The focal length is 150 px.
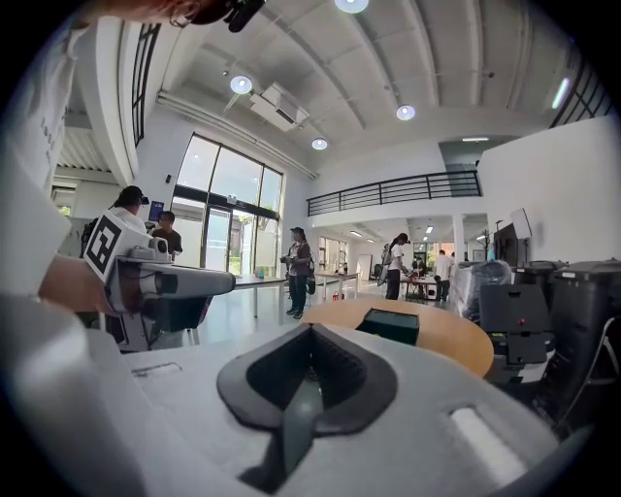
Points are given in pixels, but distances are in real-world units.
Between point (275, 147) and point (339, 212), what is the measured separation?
3.099 m

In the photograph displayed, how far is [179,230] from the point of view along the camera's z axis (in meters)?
2.846

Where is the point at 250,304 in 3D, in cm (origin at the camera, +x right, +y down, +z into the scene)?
(-129.5, 118.7, 288.8)

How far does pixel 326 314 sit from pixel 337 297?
191.3cm

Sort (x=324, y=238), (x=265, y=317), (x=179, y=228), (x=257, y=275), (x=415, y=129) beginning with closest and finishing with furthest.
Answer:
(x=257, y=275) < (x=265, y=317) < (x=179, y=228) < (x=415, y=129) < (x=324, y=238)

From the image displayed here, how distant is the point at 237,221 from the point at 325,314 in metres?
4.152

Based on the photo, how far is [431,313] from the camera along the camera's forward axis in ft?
2.481

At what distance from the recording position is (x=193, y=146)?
282.3 centimetres

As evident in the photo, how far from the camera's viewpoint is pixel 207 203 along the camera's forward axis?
331.0 centimetres

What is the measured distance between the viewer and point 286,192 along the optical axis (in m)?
5.084

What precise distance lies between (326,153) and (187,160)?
499.7 centimetres

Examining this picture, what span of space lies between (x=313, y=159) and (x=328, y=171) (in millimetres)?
1096

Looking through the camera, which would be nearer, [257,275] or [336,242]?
[257,275]

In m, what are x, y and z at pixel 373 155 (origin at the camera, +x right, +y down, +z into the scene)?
(2.137, -3.232, 4.386)

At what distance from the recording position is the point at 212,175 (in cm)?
333.8

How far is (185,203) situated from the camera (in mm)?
2935

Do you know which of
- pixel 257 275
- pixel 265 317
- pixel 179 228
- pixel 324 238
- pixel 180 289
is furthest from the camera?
pixel 324 238

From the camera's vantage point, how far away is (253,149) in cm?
397.2

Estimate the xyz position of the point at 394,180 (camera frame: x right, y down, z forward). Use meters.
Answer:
(2.556, -2.119, 3.937)

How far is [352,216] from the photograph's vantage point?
468.8 cm

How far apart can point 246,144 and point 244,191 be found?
1533mm

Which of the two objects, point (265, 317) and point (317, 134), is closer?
point (265, 317)

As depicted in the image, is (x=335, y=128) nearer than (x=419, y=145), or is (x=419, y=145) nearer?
(x=419, y=145)
